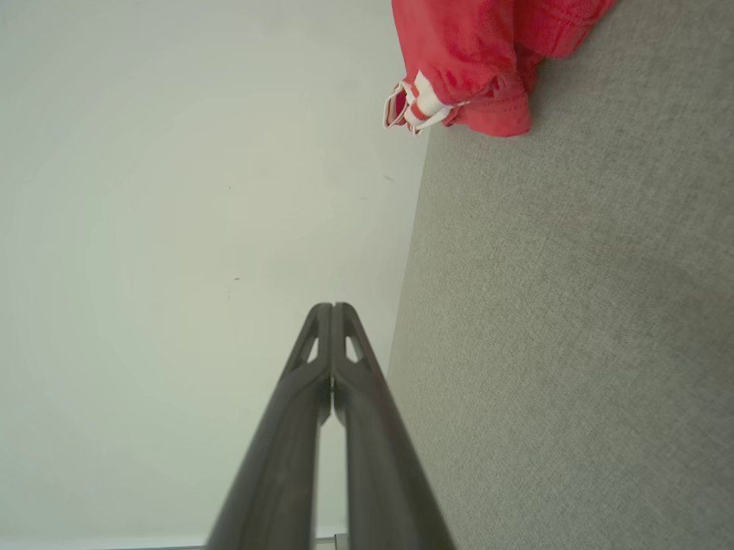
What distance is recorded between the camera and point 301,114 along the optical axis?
0.488 m

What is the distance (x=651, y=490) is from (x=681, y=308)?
0.067m

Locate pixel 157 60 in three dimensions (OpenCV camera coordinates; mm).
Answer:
(-257, -263, 438)

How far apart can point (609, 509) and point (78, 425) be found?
0.796m

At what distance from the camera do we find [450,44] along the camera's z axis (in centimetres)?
14.8

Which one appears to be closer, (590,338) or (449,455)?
(590,338)

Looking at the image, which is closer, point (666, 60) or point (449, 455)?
point (666, 60)

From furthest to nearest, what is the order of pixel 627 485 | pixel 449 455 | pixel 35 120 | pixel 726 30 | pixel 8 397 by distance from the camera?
pixel 8 397 → pixel 35 120 → pixel 449 455 → pixel 627 485 → pixel 726 30

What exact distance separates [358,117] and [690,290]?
45.0 cm

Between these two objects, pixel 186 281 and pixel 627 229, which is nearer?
pixel 627 229

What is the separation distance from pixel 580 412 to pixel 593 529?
0.049m

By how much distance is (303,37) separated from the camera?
0.450 m

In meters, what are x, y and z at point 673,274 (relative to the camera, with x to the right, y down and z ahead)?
(0.102, 0.000, 0.129)

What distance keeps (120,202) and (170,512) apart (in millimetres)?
666

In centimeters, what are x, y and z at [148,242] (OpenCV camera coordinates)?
(-31.7, -4.7, 52.6)

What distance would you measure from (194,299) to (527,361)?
51.8cm

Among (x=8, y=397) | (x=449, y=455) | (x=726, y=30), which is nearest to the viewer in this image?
(x=726, y=30)

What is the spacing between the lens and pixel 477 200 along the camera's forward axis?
10.54 inches

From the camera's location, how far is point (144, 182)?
0.493m

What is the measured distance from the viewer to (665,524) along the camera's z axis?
0.131 meters

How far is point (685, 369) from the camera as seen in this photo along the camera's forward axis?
12.6 centimetres

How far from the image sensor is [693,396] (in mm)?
123

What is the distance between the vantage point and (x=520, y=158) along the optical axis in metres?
0.215
